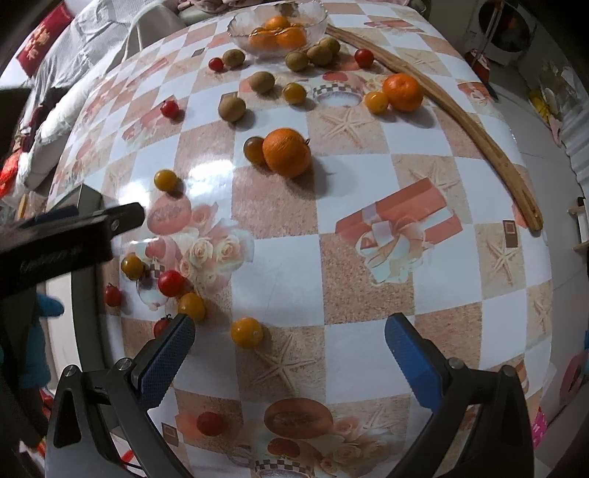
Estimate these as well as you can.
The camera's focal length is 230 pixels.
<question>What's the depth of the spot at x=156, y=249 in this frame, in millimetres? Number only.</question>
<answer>180</answer>
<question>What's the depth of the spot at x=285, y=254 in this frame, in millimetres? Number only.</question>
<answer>161</answer>
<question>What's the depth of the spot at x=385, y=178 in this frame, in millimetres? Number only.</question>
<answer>158</answer>
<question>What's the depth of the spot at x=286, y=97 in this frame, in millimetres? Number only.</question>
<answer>172</answer>
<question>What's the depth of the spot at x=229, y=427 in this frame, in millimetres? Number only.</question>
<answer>144</answer>
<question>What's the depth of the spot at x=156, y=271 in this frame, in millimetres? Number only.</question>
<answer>176</answer>
